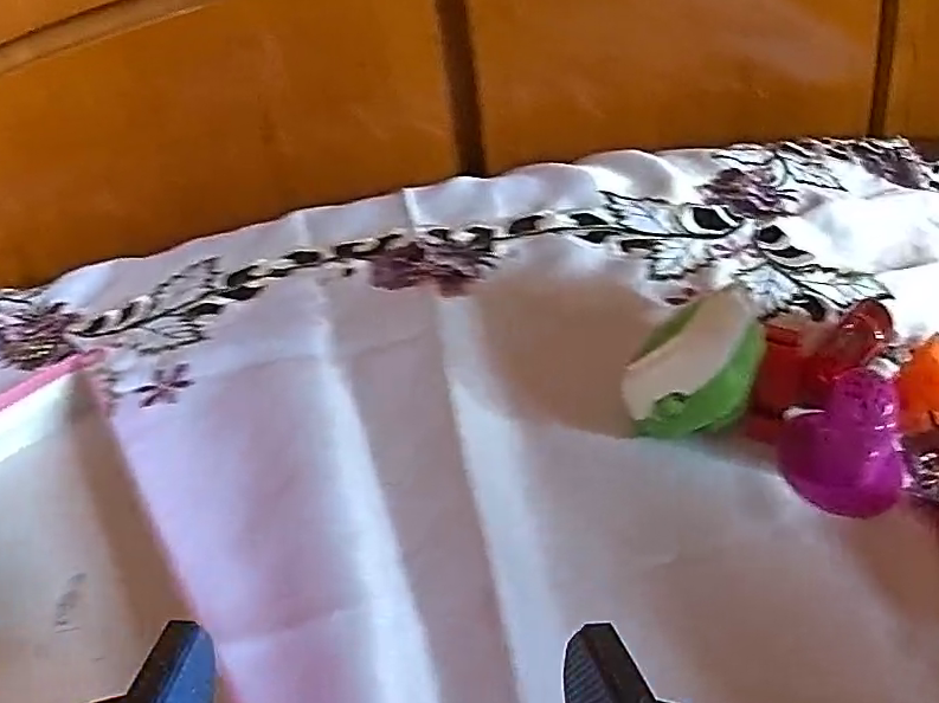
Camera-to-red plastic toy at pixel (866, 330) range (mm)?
270 mm, roughly.
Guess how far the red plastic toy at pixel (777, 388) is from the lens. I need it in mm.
It's roughly 254 mm from the lens.
